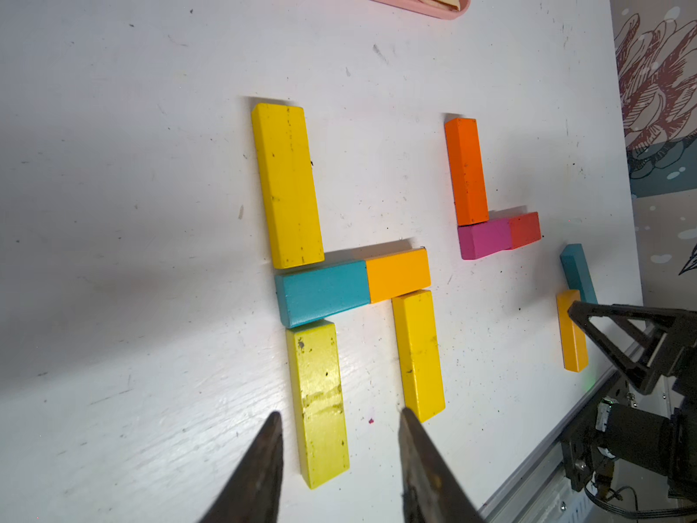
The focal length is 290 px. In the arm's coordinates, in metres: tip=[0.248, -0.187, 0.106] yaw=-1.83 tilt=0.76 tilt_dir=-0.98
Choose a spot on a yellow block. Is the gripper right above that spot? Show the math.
Yellow block: at (280, 137)
Spot straight below the gripper: (254, 357)
Gap right in the image ≈ 0.008 m
Gap up in the image ≈ 0.121 m
Image right, in the arm's axes = (cos(yaw), sin(yaw)) = (cos(-1.83), sin(-1.83)) = (-0.256, -0.967)
Image up, in the arm's axes = (-sin(yaw), cos(yaw)) = (0.967, -0.256)
Move = gap right × image right + gap up × image up = 0.008 × (-0.256, -0.967) + 0.121 × (0.967, -0.256) = (0.115, -0.039) m
Goal = tip + move = (0.248, -0.187) + (0.115, -0.039) = (0.363, -0.226) m
Distance to move = √(0.115² + (-0.039)²) = 0.121 m
Lined up (within 0.02 m)? 0.121 ≥ 0.02, so no
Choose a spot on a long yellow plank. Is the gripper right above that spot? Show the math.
Long yellow plank: at (411, 306)
Spot straight below the gripper: (254, 357)
Gap right in the image ≈ 0.111 m
Gap up in the image ≈ 0.024 m
Image right, in the arm's axes = (cos(yaw), sin(yaw)) = (cos(-1.83), sin(-1.83)) = (-0.256, -0.967)
Image up, in the arm's axes = (-sin(yaw), cos(yaw)) = (0.967, -0.256)
Move = gap right × image right + gap up × image up = 0.111 × (-0.256, -0.967) + 0.024 × (0.967, -0.256) = (-0.005, -0.113) m
Goal = tip + move = (0.248, -0.187) + (-0.005, -0.113) = (0.243, -0.300) m
Distance to move = √((-0.005)² + (-0.113)²) = 0.113 m
Lined up (within 0.02 m)? 0.113 ≥ 0.02, so no
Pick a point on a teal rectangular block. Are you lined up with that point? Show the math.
Teal rectangular block: at (318, 293)
Spot straight below the gripper: (254, 357)
Gap right in the image ≈ 0.034 m
Gap up in the image ≈ 0.035 m
Image right, in the arm's axes = (cos(yaw), sin(yaw)) = (cos(-1.83), sin(-1.83)) = (-0.256, -0.967)
Image up, in the arm's axes = (-sin(yaw), cos(yaw)) = (0.967, -0.256)
Move = gap right × image right + gap up × image up = 0.034 × (-0.256, -0.967) + 0.035 × (0.967, -0.256) = (0.025, -0.042) m
Goal = tip + move = (0.248, -0.187) + (0.025, -0.042) = (0.273, -0.229) m
Distance to move = √(0.025² + (-0.042)²) = 0.049 m
Lined up (within 0.02 m)? 0.049 ≥ 0.02, so no
